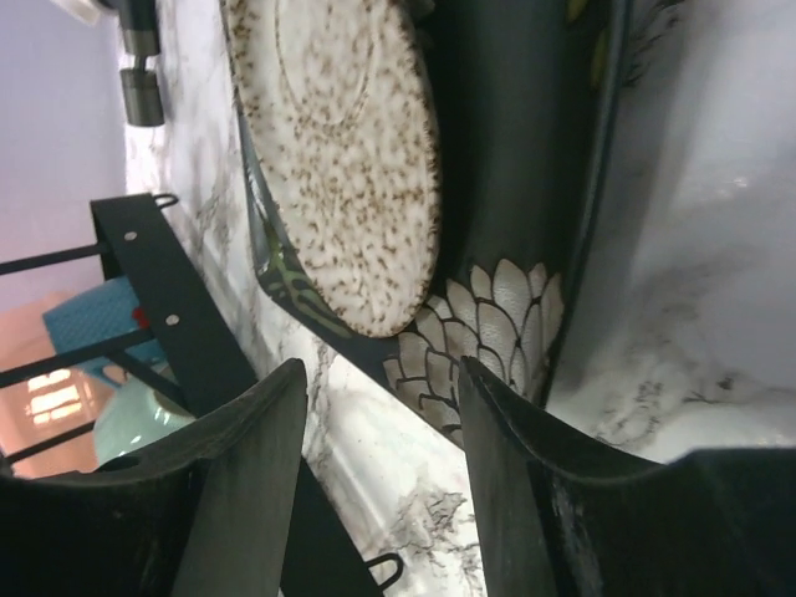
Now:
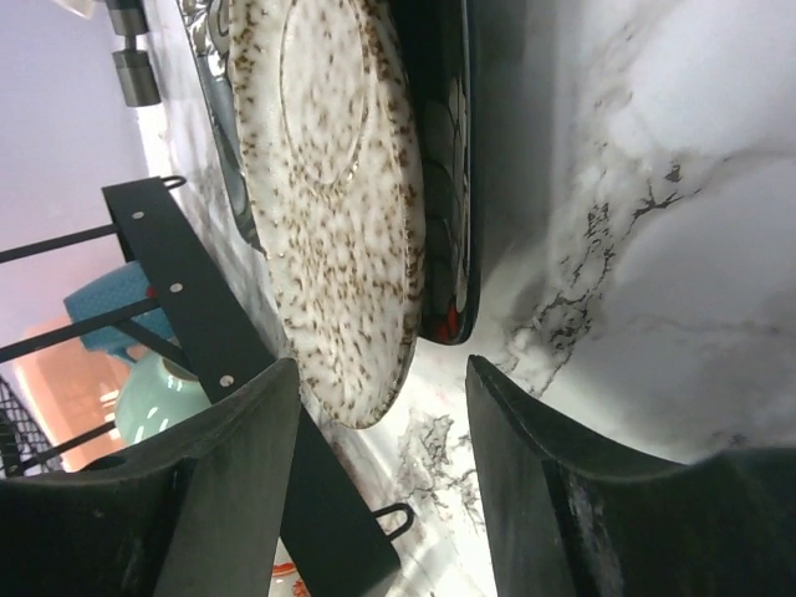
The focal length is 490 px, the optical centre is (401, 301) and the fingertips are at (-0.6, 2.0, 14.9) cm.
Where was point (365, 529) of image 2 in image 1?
[357, 575]
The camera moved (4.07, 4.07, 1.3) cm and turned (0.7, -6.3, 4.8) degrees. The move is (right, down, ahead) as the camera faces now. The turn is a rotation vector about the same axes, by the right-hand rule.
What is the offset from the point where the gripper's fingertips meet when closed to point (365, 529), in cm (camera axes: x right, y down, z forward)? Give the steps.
In image 1: (357, 575)
Lens distortion: small
Without the rotation = (357, 575) rotated by (-0.7, 6.3, -4.8) degrees = (434, 583)
Shift in x = 434 − 365 = 69 px
Pixels from centre = 434 − 401 = 33 px
Depth = (focal length × move right − pixels from centre × move ahead) ÷ shift = (490 × 4.07 − 33 × 1.3) ÷ 69 = (1994.3 − 42.9) ÷ 69 = 1951.4 ÷ 69 = 28.3 cm
Right of the camera = (x − centre x) × depth ÷ focal length = (365 − 401) × 28.3 ÷ 490 = -2.1 cm
Down from the camera = (y − centre y) × depth ÷ focal length = (529 − 301) × 28.3 ÷ 490 = 13.2 cm
From the fingertips = (right, down, depth) − fingertips = (-2.1, 13.2, 28.3) − (-0.6, 2.0, 14.9) = (-1.5, 11.2, 13.4) cm
Between the fingers? no
